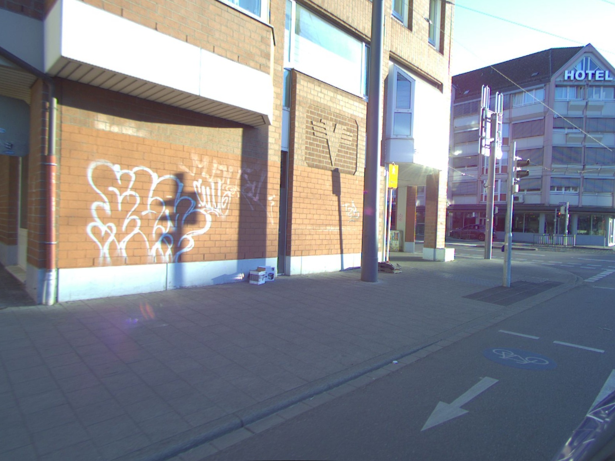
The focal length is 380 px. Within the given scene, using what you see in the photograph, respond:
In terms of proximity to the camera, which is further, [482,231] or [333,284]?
[482,231]

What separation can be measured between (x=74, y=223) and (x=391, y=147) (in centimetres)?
925

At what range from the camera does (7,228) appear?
7.78 m

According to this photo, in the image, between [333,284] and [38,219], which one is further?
[333,284]

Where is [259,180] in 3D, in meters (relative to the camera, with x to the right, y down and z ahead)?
(-1.07, -1.06, 8.37)

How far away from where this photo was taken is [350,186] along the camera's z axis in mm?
10718

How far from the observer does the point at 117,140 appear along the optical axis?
6206mm

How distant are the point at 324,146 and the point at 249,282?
407cm

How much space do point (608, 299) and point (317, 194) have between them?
6676 mm

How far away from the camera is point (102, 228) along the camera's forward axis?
6.11 metres

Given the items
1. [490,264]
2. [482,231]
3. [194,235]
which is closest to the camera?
[194,235]

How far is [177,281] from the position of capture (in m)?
7.08

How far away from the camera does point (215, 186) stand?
7570 millimetres

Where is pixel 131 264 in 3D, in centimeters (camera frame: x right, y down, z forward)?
(-303, 57, 647)

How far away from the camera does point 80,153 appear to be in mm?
5819

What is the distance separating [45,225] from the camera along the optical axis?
5513 millimetres

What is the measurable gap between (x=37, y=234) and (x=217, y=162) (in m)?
3.32

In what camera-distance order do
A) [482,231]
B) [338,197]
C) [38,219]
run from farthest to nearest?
1. [482,231]
2. [338,197]
3. [38,219]

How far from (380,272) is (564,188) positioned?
38.5 metres

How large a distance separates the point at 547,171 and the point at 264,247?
41.0 metres

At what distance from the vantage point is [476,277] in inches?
421

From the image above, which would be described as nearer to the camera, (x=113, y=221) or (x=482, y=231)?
(x=113, y=221)

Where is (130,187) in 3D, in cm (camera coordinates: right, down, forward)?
(-302, -70, 638)
